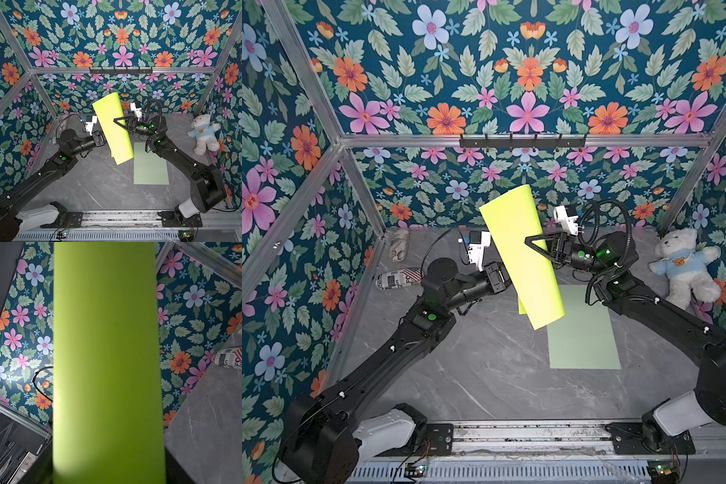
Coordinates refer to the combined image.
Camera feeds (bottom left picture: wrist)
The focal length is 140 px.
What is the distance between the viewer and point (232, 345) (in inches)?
24.18

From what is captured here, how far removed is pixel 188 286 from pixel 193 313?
110 mm

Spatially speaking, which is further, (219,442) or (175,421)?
(175,421)

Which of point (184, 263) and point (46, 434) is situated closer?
point (184, 263)

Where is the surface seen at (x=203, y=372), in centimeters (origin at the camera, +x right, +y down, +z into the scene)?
(38.1, 4.2, 75.2)

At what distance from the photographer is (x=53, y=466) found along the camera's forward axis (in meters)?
0.074

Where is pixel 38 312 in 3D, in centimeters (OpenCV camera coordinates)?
(-39.5, -22.9, 64.0)

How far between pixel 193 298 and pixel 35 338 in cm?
75.1

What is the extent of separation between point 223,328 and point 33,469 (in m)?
0.833

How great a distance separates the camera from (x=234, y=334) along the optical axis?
630 mm

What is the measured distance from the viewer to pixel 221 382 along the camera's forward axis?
57.8 cm

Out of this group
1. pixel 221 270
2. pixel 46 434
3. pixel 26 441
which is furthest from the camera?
pixel 26 441

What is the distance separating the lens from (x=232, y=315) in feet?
2.302

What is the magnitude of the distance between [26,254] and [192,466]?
100.3cm

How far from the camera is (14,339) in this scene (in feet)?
2.162

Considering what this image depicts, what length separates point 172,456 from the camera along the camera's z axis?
0.088 m

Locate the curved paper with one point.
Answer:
(106, 343)

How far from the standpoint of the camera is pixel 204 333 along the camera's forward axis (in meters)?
0.713
